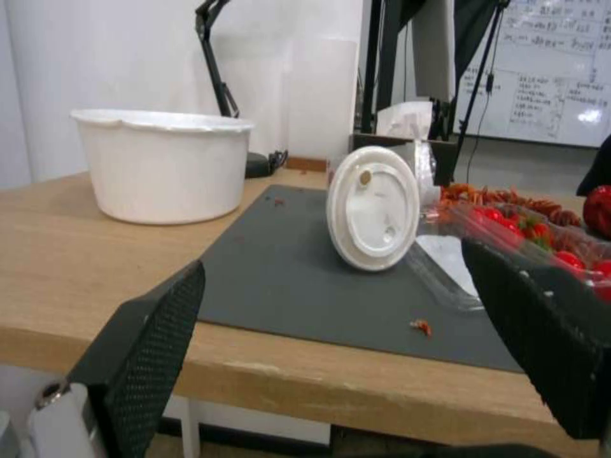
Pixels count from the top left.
> Is it point column 235, row 301 or point column 109, row 175 that's farther from the camera? Format: JSON
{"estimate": "point column 109, row 175"}
> Need depth of point column 485, row 406 from the camera. (Unit: centimeters) Format: JSON
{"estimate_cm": 17.2}
> Could you figure out which of point column 96, row 131 and point column 522, row 86 is farther away? Format: JSON
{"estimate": "point column 522, row 86"}
> Please report the distance between the lens and point column 390, row 132. (Unit: centimeters) Format: JSON
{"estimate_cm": 72.0}
